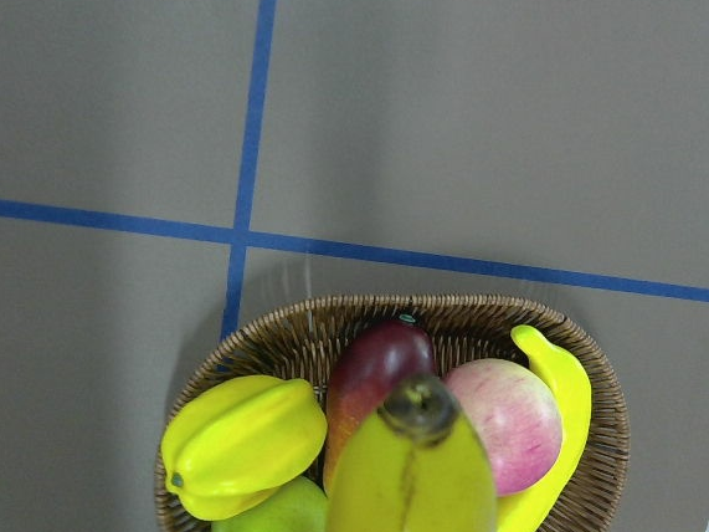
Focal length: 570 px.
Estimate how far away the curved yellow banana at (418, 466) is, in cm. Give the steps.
Actual size ≈ 4.8 cm
Edge pixels: (337, 466), (489, 466)
Size in the image = 489 - 337 = 152 px
Depth = focal length * actual size / size in the image = 570 * 4.8 / 152 = 18.0 cm
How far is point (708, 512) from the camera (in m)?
0.47
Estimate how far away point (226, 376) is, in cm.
35.1
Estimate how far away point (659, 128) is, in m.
0.41
